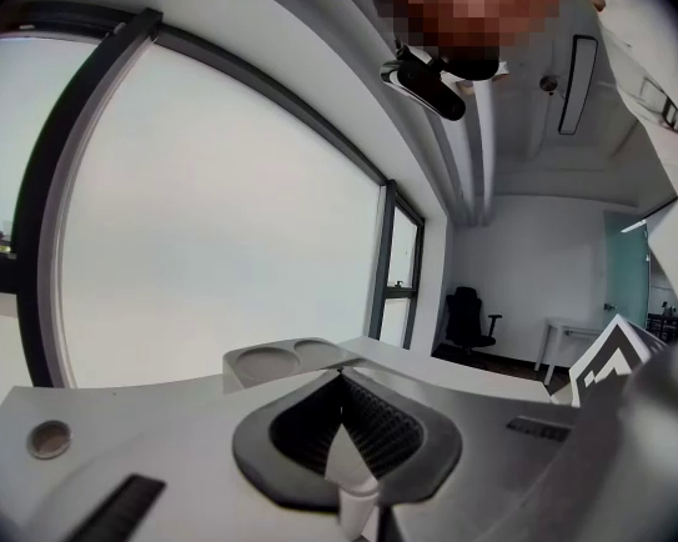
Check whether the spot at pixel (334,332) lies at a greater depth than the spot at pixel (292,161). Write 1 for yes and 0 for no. 1
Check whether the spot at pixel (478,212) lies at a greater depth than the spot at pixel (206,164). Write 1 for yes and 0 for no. 1
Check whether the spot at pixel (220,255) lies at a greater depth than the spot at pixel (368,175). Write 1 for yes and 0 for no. 0
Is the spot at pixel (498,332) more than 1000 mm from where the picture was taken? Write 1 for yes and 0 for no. 1
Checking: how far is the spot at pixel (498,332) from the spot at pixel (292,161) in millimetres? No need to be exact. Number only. 3166
